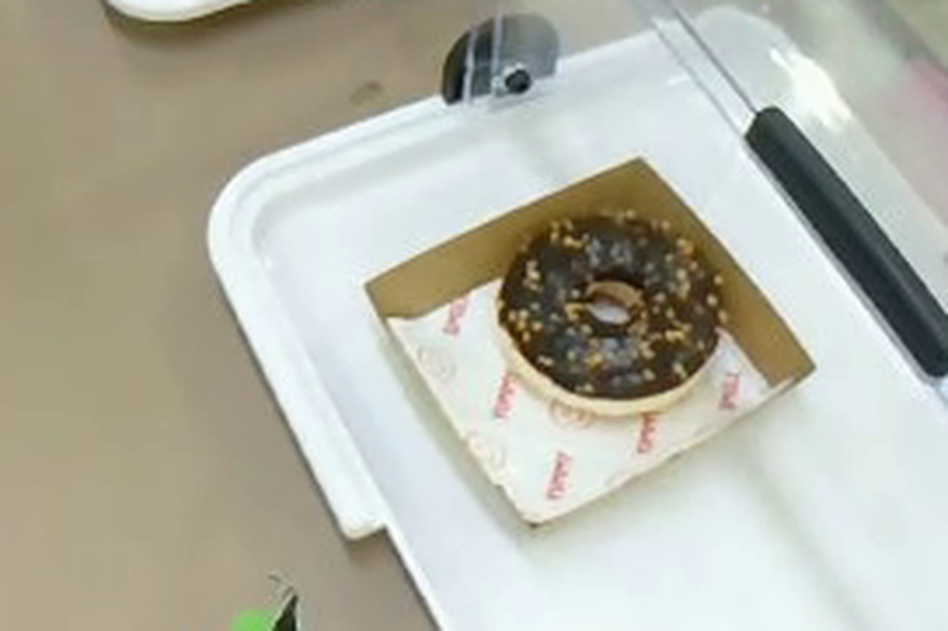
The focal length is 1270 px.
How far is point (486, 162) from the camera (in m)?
0.57
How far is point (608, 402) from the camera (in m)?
0.50
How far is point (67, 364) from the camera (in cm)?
50.3
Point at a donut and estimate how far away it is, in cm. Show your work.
Pixel: (608, 305)
Endpoints: (500, 313), (723, 313)
Apparent size = 723 - 500 = 223 px
Real size ≈ 9.2 cm
Distance from the camera = focal length × real size / apparent size = 1270 × 9.2 / 223 = 52.4 cm
